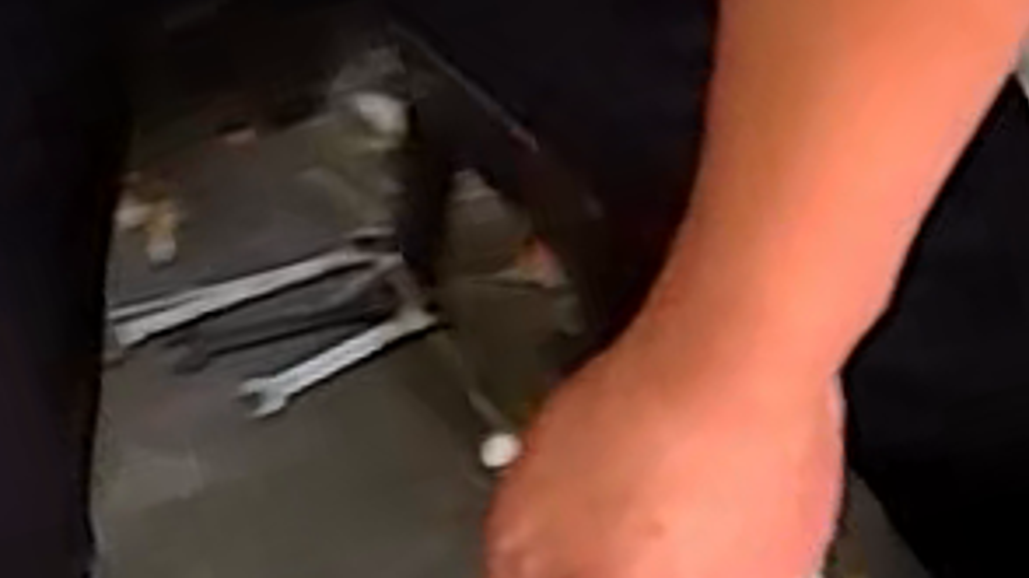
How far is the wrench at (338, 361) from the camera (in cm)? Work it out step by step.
Edges: (248, 405), (436, 315)
True size across the view ≈ 13.6 cm
Apparent size = √((436 - 248)² + (405 - 315)²) = 208 px
Focal length ≈ 2030 px
Depth = focal length · true size / apparent size = 2030 · 13.6 / 208 = 132.7 cm
